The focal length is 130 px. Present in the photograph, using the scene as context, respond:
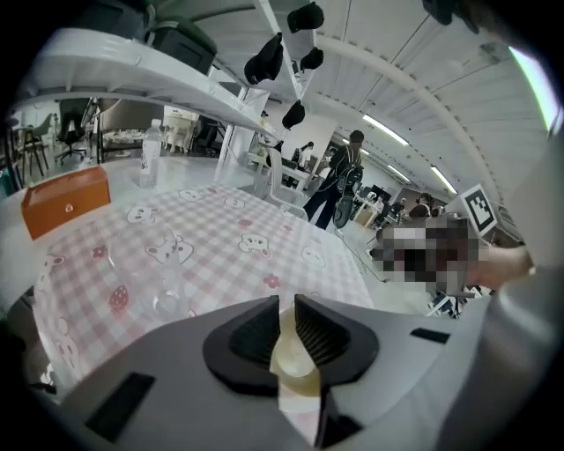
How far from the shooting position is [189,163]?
0.74 m

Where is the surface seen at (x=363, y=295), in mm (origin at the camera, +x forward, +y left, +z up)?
(316, -223, -191)

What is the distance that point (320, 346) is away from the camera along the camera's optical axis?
68mm

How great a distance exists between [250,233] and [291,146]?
4600mm

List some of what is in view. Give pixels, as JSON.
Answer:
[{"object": "water bottle", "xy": [152, 151]}, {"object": "pale bowl", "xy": [294, 363]}, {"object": "orange box", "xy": [66, 201]}]

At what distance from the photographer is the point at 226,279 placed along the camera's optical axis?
22.1 cm

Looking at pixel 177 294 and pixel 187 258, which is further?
pixel 187 258

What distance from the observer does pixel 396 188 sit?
13.003 feet

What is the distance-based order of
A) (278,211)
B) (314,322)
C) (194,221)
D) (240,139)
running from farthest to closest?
(240,139) → (278,211) → (194,221) → (314,322)

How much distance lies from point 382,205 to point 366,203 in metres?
0.77

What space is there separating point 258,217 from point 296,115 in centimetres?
110.9

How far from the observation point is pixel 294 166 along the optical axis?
5.387 feet

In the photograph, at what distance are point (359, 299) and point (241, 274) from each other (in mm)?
299

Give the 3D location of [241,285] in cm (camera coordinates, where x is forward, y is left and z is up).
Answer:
(22.3, 7.7, -10.6)

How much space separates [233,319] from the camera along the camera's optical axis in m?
0.07

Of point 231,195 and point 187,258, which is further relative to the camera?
point 231,195

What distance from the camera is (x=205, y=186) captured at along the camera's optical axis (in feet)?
1.64

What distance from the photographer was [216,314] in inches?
2.72
